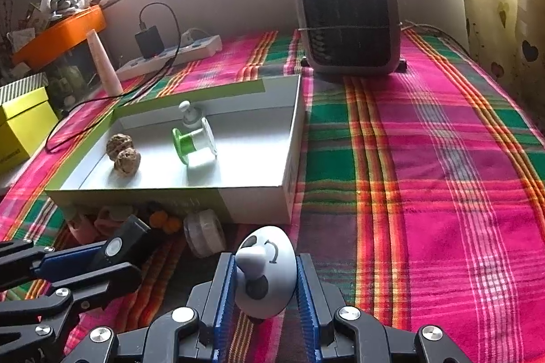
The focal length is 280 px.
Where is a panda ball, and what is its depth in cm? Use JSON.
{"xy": [265, 258], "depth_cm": 11.3}
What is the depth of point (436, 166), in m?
0.18
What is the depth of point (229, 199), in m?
0.16
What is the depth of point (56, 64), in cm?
49.0
